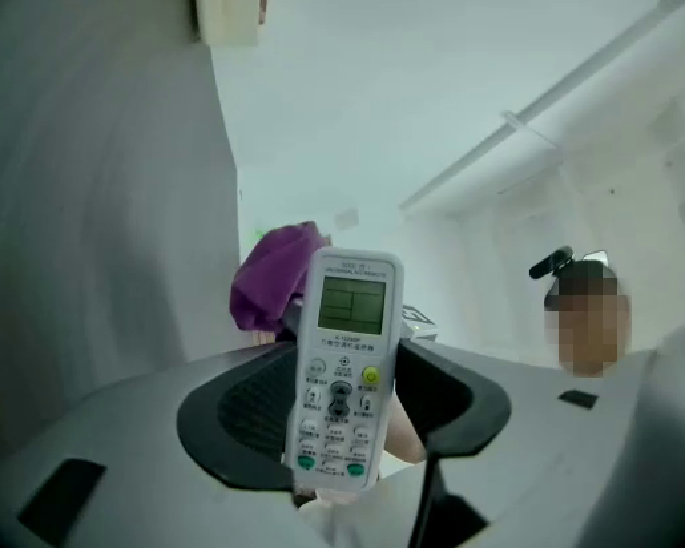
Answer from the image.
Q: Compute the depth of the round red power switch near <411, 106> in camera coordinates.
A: not in view
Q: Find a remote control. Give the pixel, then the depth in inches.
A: <345, 353>, 3.6 inches
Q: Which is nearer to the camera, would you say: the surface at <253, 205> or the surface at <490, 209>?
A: the surface at <253, 205>
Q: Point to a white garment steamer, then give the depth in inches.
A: not visible
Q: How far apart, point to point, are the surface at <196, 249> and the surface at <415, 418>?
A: 15.8 inches
